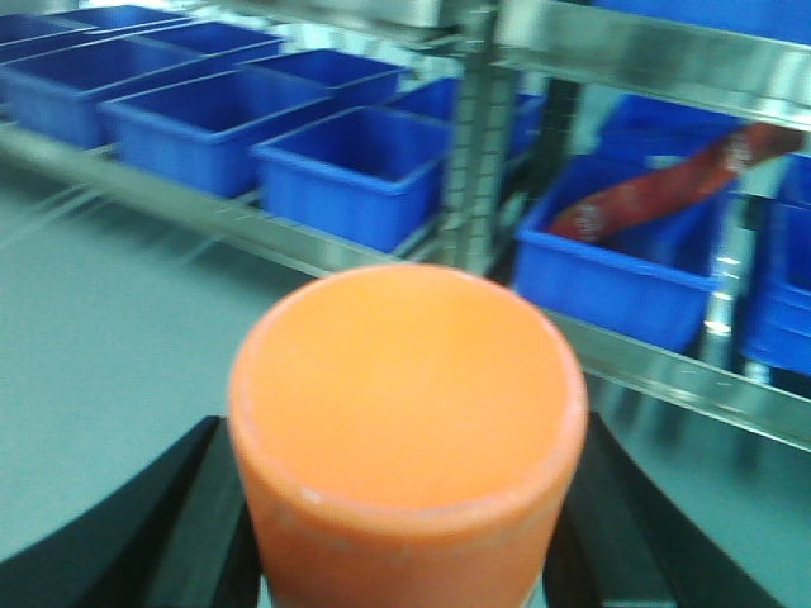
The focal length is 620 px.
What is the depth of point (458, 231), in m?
1.346
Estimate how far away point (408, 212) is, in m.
1.344
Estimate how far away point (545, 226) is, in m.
1.322
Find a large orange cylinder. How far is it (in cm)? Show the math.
Pixel: (406, 419)
Edges: (231, 435), (584, 435)
Size in the image = 584 − 231 = 353 px
Real size ≈ 4.8 cm
Distance = focal length × real size ÷ size in the image = 620 × 4.8 ÷ 353 = 8.4 cm
